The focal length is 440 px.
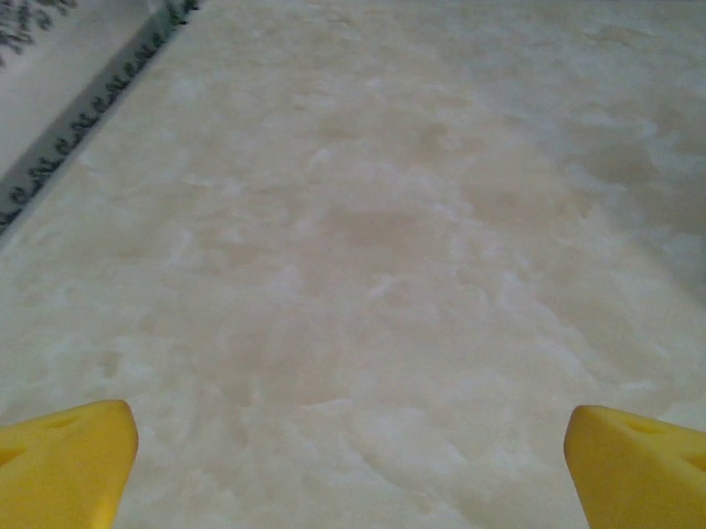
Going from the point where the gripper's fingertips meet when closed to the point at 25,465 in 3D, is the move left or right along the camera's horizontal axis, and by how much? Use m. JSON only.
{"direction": "left", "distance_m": 0.050}

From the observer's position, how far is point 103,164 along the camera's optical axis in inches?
11.67

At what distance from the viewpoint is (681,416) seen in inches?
6.71

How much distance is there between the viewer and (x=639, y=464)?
0.237 ft

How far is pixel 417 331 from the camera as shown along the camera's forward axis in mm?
203

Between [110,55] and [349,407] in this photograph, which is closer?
[349,407]

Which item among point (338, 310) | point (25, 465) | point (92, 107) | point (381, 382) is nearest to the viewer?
point (25, 465)

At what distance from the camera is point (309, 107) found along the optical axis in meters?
0.309

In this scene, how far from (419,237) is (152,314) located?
14.5 centimetres

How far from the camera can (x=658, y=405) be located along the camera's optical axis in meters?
0.174

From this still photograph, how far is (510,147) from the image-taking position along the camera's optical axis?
266 millimetres

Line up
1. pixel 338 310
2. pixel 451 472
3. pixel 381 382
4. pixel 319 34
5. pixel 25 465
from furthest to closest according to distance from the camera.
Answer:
pixel 319 34, pixel 338 310, pixel 381 382, pixel 451 472, pixel 25 465

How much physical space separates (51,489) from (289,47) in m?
0.364

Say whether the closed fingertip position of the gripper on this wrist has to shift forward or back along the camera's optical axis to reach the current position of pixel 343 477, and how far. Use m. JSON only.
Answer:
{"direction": "forward", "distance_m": 0.076}

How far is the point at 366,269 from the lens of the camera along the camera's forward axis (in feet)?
0.740

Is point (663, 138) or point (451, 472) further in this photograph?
point (663, 138)

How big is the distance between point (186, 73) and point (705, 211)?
0.368 m

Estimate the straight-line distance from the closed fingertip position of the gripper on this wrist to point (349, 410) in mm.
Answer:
95

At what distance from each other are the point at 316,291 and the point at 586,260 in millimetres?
136

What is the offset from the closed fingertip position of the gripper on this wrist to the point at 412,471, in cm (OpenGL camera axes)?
(2.5, -4.5, -7.5)

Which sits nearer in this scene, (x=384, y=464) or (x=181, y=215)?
(x=384, y=464)

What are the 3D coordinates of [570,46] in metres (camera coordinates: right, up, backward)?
(0.169, 0.166, -0.322)

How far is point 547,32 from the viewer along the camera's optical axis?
336 millimetres

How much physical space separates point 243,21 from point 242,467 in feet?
1.253

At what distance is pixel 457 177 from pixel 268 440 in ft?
0.577

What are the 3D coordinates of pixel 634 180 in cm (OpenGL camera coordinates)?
(16.3, 5.0, -24.2)

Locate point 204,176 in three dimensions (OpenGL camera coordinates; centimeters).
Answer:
(-9.1, 5.9, -27.9)
